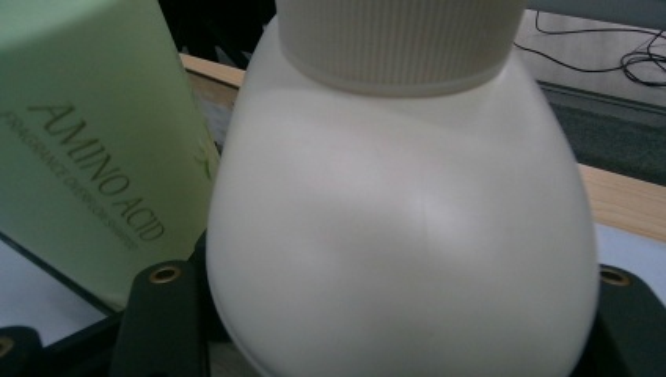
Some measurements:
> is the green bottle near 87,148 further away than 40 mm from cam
yes
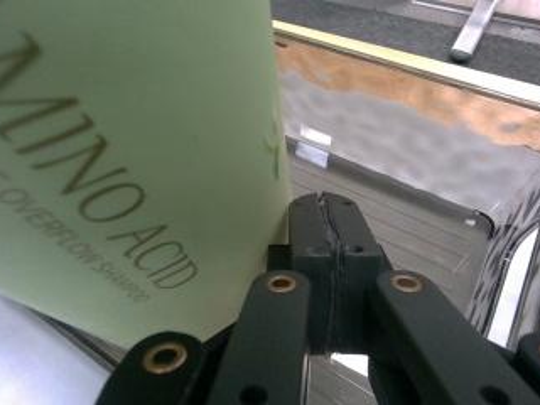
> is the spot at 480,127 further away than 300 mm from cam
no
